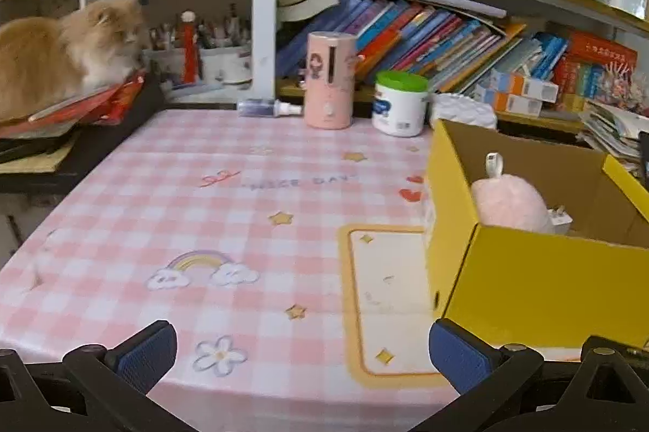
Splitting the image down the middle and listing items per half, on which half's list, right or left, does the fluffy pink plush appear?
=> right
If you trim the photo inward from its right edge, which gets cut off first, the pink canister or the fluffy pink plush?
=> the fluffy pink plush
A helper must lay a rope straight from the camera to one object. Which requires the shortest rope, the pink canister or the fluffy pink plush?
=> the fluffy pink plush
Which would a tape measure from the camera show a smaller reading for, the pink canister or the fluffy pink plush?
=> the fluffy pink plush
